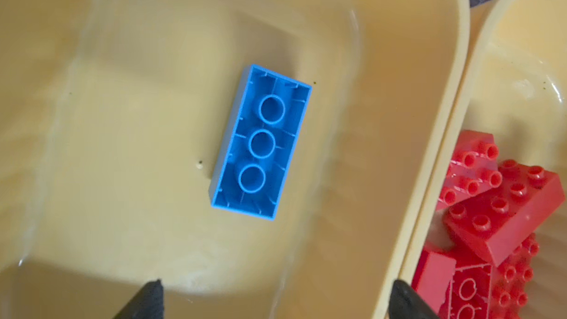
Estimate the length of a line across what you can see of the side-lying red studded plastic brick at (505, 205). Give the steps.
Physical span ≈ 6.4 cm
Edge pixels: (465, 245), (543, 168)
Apparent span = √((543 - 465)² + (245 - 168)²) = 110 px
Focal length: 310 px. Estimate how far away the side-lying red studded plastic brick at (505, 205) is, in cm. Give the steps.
Depth = focal length × physical span / apparent span = 310 × 6.4 / 110 = 18.0 cm
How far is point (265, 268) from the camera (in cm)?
17.8
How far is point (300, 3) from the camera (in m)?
0.166
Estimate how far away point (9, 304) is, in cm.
14.2
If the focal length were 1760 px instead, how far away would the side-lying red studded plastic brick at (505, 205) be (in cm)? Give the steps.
Depth = focal length × physical span / apparent span = 1760 × 6.4 / 110 = 102.4 cm
